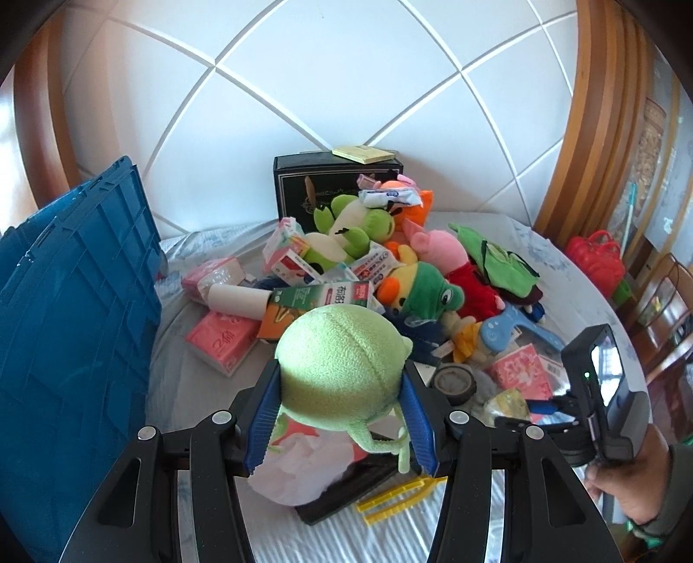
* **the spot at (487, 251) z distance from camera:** 0.445 meters
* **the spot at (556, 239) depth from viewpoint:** 0.795 meters
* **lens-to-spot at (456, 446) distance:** 0.065 meters
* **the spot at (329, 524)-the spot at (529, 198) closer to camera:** The spot at (329, 524)
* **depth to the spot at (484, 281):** 0.394 meters
